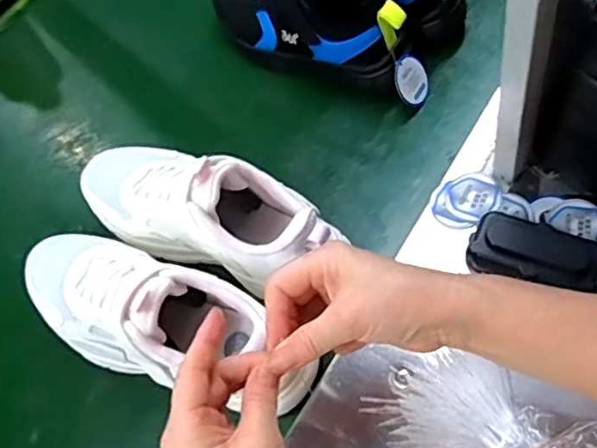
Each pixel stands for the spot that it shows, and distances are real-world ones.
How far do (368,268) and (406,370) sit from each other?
0.496 feet

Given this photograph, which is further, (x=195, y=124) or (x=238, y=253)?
(x=195, y=124)

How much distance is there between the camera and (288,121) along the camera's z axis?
66.0cm

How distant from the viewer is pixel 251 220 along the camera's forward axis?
0.573m

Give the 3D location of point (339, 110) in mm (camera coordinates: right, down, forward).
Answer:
(45, -117, 655)

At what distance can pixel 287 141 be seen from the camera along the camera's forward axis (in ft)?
2.117

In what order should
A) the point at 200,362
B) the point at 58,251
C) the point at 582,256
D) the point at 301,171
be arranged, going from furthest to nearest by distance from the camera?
the point at 301,171
the point at 58,251
the point at 582,256
the point at 200,362

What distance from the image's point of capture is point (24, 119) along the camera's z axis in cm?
72.6

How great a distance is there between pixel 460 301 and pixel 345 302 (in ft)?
0.217

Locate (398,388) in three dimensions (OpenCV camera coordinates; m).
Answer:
(0.078, 0.128, 0.470)

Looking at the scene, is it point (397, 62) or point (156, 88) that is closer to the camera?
point (397, 62)

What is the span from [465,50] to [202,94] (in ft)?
0.926

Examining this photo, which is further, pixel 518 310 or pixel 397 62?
pixel 397 62

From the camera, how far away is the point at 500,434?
0.425 meters

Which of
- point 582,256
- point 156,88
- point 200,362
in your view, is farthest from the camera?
point 156,88

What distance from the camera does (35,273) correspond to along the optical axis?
0.566 meters

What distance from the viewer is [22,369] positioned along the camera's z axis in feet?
1.911

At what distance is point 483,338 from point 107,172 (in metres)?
0.391

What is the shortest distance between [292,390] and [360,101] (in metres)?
0.314

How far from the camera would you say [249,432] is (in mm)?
343

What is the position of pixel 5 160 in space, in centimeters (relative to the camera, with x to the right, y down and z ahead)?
(-29.0, -6.3, 69.5)

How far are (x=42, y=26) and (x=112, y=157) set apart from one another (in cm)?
26.8

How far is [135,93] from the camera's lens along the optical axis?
0.719 meters
